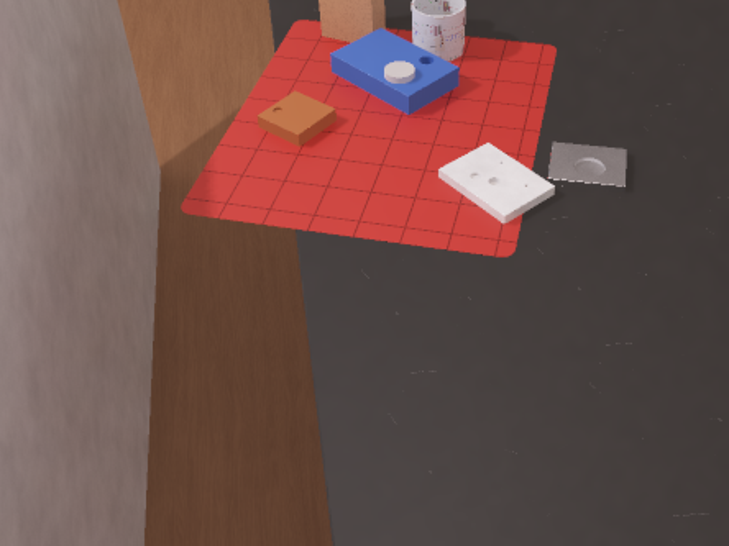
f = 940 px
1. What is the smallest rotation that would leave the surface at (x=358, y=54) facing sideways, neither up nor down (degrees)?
90
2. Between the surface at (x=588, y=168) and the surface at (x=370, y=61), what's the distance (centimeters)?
35.0
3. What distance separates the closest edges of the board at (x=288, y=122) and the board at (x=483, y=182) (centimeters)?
18.1
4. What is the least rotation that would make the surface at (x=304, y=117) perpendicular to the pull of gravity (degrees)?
1
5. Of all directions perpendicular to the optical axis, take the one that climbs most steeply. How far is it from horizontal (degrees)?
46
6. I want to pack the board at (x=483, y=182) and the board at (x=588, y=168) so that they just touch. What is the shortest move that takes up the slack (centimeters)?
0.8
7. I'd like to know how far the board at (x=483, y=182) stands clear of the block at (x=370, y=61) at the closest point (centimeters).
12.7
